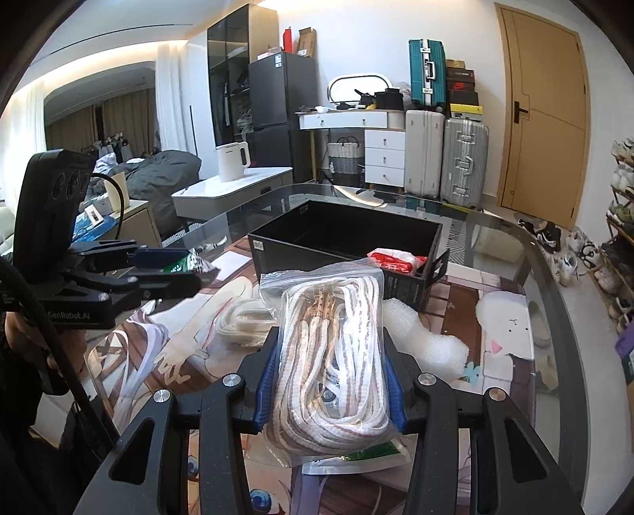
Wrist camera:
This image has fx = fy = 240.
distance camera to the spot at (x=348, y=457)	4.6in
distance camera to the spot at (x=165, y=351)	7.8in
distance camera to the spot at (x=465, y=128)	50.3in
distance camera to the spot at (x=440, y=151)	58.9in
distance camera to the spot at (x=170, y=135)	98.6in
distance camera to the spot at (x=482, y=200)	72.9in
